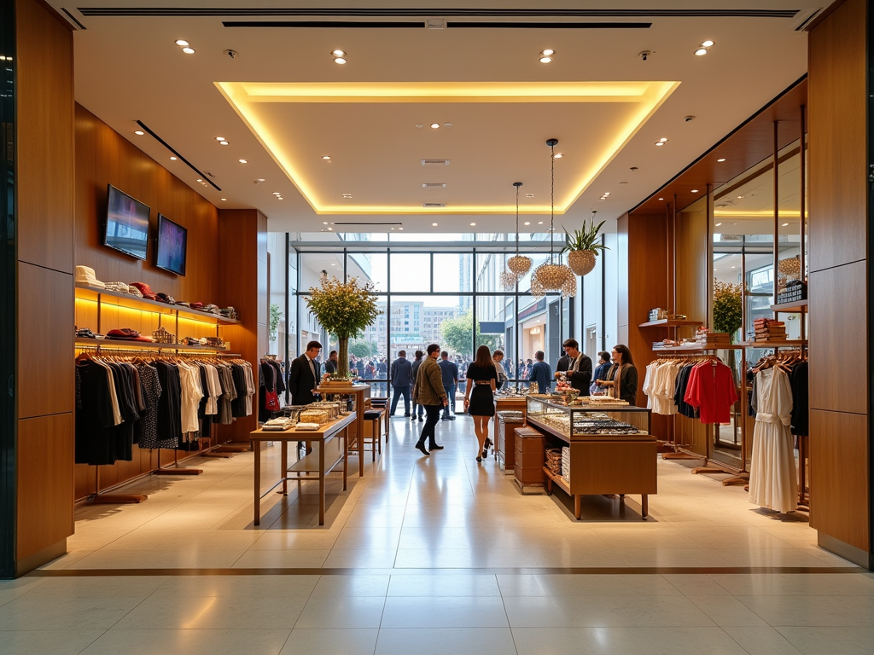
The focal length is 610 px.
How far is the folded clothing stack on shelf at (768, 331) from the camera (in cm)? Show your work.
Opposite edges: (754, 329), (785, 329)
Real span ≈ 31.4 cm
Apparent span = 785 - 754 = 31 px
Depth = focal length * real span / apparent span = 610 * 31.4 / 31 = 617.9 cm
